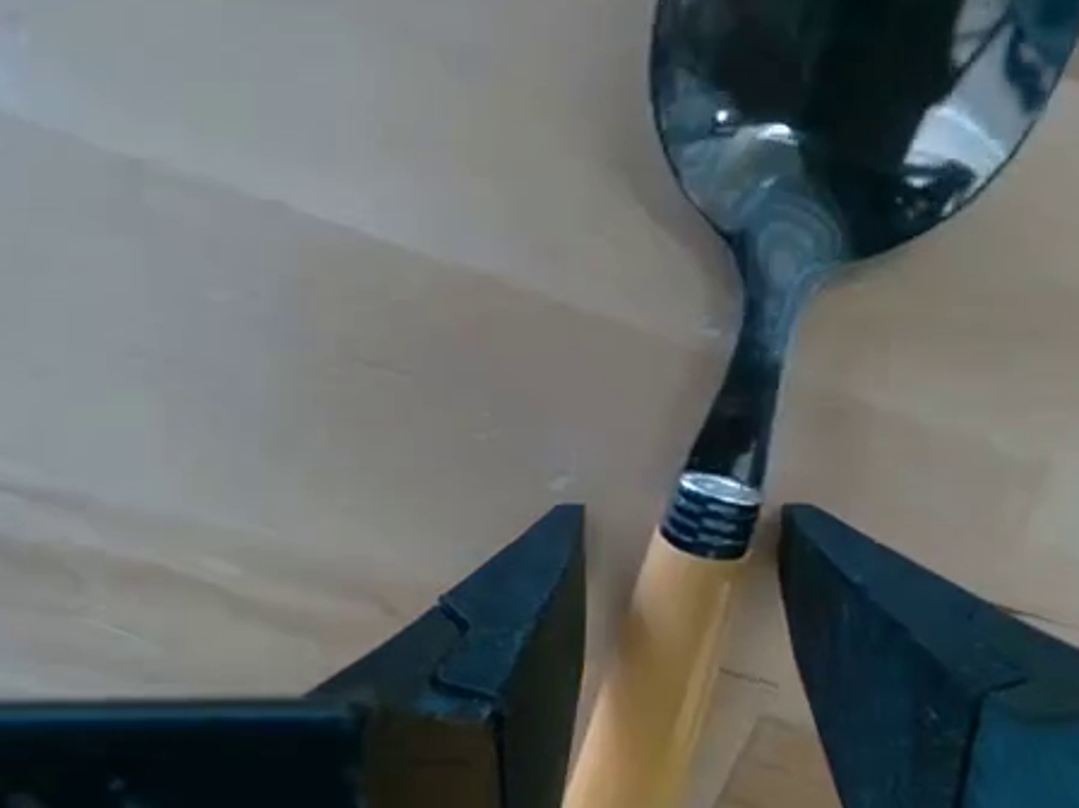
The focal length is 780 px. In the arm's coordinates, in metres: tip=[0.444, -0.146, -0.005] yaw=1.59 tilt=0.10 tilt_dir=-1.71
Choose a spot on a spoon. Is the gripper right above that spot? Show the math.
Spoon: at (854, 82)
Where the gripper would land: (695, 534)
Error right in the image ~ 0.014 m
Error up in the image ~ 0.058 m
Image right, in the arm's axes = (cos(yaw), sin(yaw)) = (cos(1.59), sin(1.59)) = (-0.019, 1.000)
Image up, in the arm's axes = (-sin(yaw), cos(yaw)) = (-1.000, -0.019)
Move = error right * image right + error up * image up = 0.014 * (-0.019, 1.000) + 0.058 * (-1.000, -0.019) = (-0.058, 0.013) m
Goal = tip + move = (0.444, -0.146) + (-0.058, 0.013) = (0.386, -0.133) m
Length of the move = sqrt((-0.058)**2 + 0.013**2) = 0.059 m
Lined up (within 0.02 m)? 0.059 >= 0.02, so no
